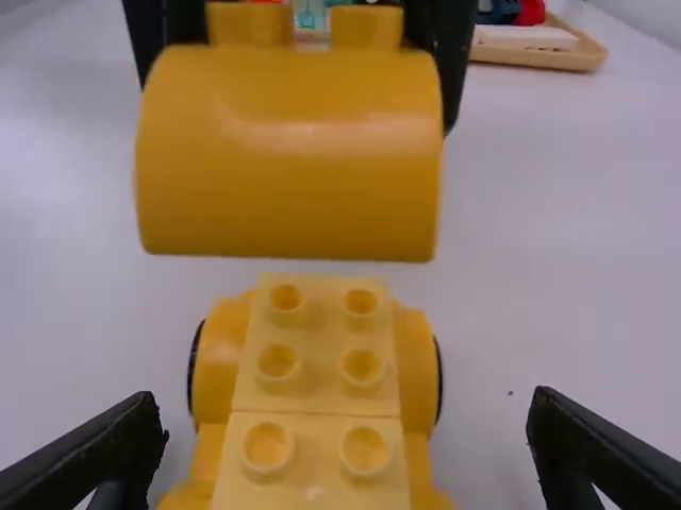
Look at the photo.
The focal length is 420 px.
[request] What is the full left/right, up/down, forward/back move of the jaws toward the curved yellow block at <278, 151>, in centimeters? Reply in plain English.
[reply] Roughly 0.8cm left, 6.3cm up and 2.4cm back.
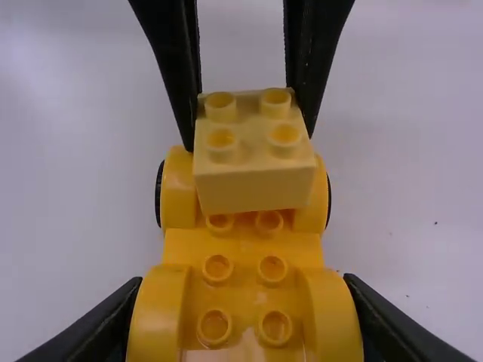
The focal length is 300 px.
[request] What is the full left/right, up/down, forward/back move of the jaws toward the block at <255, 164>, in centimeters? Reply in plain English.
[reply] Roughly 0.3cm right, 4.3cm up and 0.5cm forward.
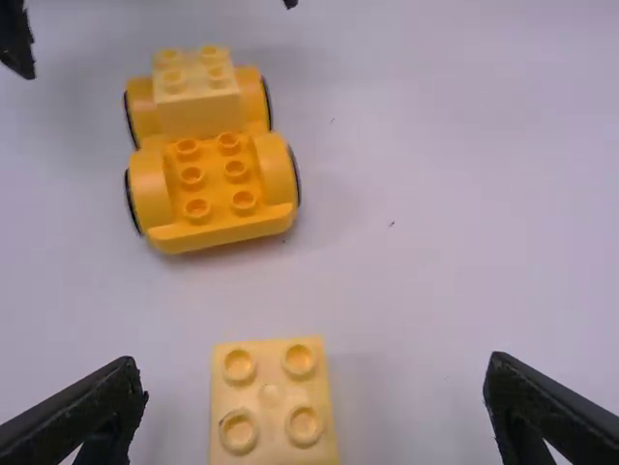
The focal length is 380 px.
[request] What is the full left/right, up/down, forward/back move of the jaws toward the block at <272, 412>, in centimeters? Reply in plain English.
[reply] Roughly 1.0cm left, 0.8cm down and 0.4cm back.
